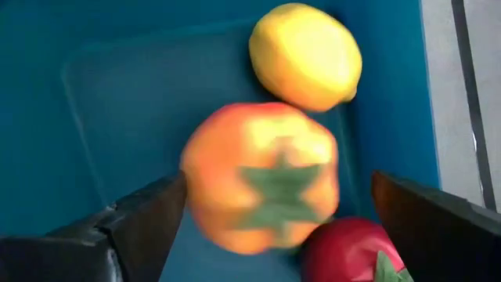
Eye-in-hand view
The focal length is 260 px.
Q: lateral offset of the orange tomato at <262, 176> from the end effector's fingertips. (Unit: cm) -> left by 0.5 cm
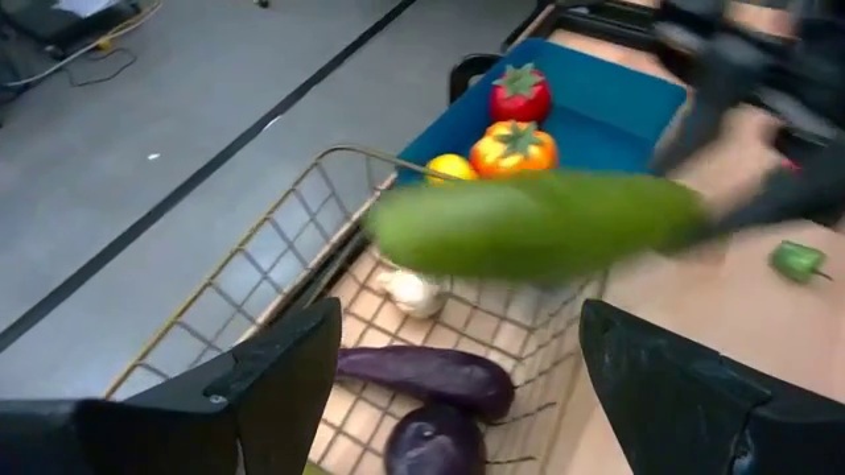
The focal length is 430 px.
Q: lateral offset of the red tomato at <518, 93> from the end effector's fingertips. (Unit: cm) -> right by 8.5 cm
